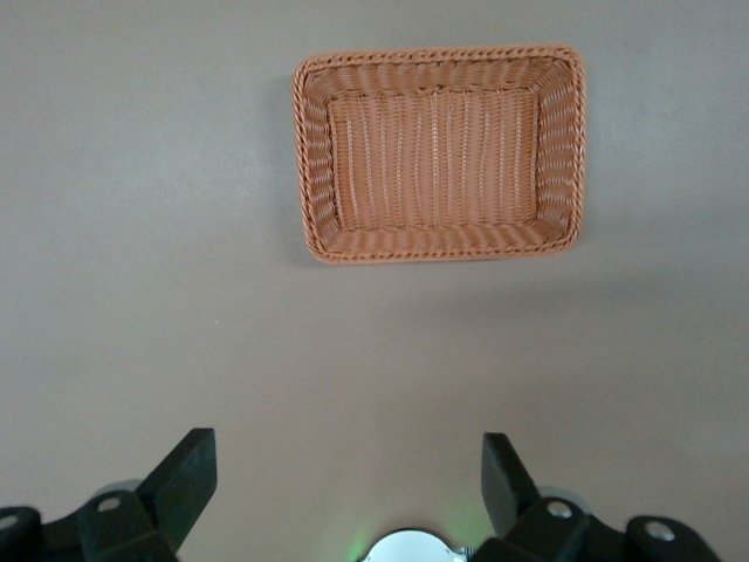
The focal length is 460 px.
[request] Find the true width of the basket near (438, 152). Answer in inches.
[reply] 13.4 in
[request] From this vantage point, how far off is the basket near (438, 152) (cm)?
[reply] 60.0 cm
